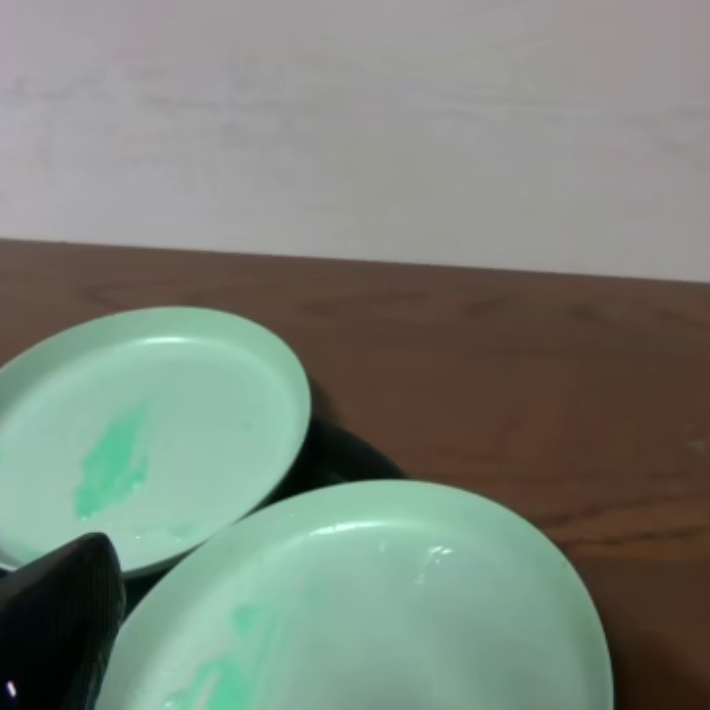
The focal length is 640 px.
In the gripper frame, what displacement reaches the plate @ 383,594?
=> Go 18 mm to the left, 136 mm down and 133 mm forward.
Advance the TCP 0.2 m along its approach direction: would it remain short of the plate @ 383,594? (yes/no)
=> No
